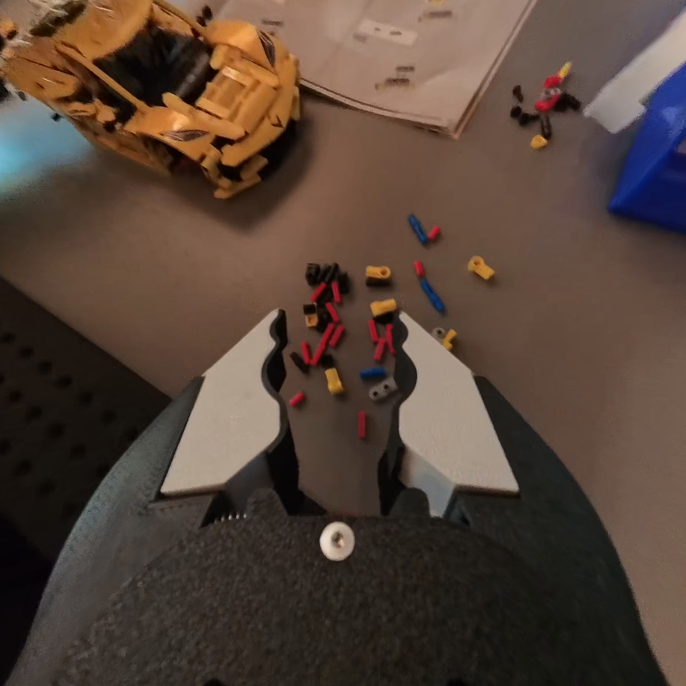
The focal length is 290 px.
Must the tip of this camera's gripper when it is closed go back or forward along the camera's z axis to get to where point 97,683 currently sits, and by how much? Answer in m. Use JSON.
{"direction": "back", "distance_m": 0.116}

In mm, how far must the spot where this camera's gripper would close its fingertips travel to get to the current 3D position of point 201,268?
138

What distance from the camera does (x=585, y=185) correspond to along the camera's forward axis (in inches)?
7.91

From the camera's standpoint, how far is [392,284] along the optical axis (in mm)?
201

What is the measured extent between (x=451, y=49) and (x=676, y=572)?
1.264ft

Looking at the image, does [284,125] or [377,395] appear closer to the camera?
[377,395]

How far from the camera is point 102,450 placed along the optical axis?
0.174 metres

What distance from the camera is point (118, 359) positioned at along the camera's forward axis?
0.213 metres

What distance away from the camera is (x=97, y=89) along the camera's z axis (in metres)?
0.232

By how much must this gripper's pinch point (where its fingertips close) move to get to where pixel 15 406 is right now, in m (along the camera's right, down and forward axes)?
(-0.213, 0.056, 0.036)

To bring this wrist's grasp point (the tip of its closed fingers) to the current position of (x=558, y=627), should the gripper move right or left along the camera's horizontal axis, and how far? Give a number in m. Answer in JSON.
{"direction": "right", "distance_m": 0.031}

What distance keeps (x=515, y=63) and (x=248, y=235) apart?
0.849ft

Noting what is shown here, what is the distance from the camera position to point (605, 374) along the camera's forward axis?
17.0 cm

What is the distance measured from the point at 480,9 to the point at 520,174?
6.91 inches

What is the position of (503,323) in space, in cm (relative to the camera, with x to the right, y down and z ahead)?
(10.3, -1.2, 18.5)

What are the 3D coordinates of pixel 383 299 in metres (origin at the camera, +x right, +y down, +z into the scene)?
(0.028, -0.030, 0.199)

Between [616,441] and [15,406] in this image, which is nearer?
[616,441]

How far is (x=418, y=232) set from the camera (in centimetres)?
20.4

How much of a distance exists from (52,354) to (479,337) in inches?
11.44

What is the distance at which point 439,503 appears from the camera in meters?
0.066

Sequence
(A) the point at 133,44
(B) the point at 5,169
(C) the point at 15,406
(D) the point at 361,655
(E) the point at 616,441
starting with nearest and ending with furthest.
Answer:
(D) the point at 361,655 < (E) the point at 616,441 < (C) the point at 15,406 < (A) the point at 133,44 < (B) the point at 5,169

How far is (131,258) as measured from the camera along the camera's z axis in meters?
0.235

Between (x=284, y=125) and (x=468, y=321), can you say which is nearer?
(x=468, y=321)

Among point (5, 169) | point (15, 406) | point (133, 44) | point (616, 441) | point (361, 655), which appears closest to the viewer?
point (361, 655)

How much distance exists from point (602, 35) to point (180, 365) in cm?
41.8

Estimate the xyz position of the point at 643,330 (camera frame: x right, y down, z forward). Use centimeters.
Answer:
(18.1, -0.7, 17.3)

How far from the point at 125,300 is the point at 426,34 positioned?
0.340 metres
